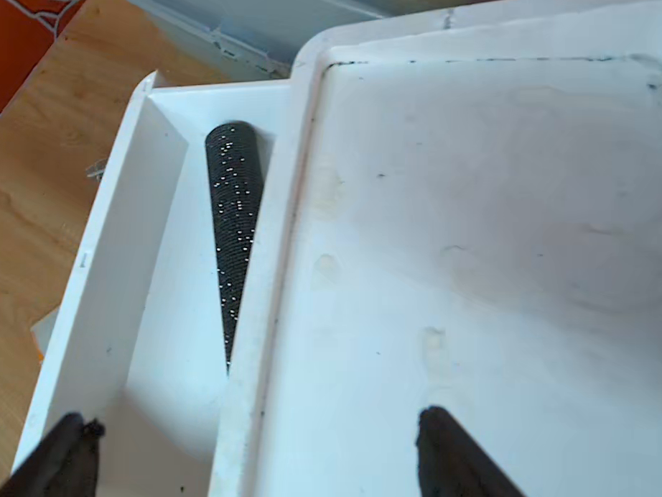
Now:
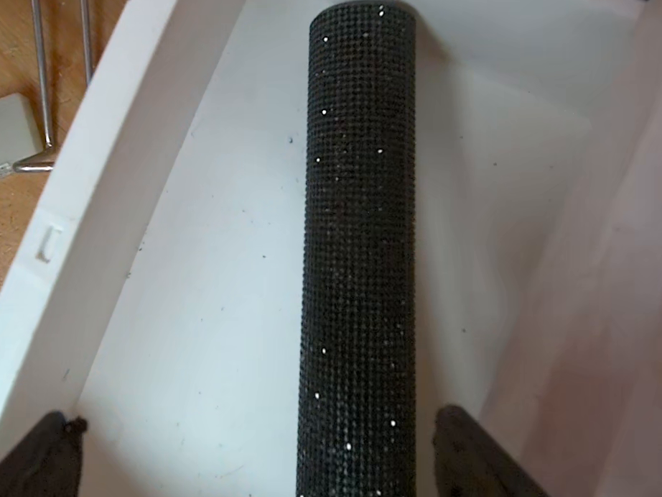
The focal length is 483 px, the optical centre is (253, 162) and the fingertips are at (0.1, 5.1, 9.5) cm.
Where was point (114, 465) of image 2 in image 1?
[146, 419]
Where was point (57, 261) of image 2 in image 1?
[88, 267]
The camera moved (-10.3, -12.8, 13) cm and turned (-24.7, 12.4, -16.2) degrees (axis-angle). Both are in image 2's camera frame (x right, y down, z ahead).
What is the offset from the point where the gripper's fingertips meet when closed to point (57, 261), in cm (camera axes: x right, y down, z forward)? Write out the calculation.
Same point in image 1: (88, 267)
Lens distortion: small
With the camera's turn undone = (88, 267) rotated by (24.7, -12.4, 16.2) degrees = (-41, -17)
Parallax in y = -17 - 261 = -278 px
Pixels from centre = -17 - 162 = -179 px
Depth = (focal length × move down - pixels from centre × move ahead) / parallax = (483 × (-12.8) - (-179) × 13) / (-278) = (-6182.4 - (-2327)) / (-278) = -3855.4 / (-278) = 13.9 cm
Right of the camera ≈ -5.6 cm
Down from the camera ≈ 2.6 cm
From the fingertips = (right, down, depth) - fingertips = (-5.6, 2.6, 13.9) - (0.1, 5.1, 9.5) = (-5.7, -2.5, 4.4) cm
Would closing now pinch that exact spot? no
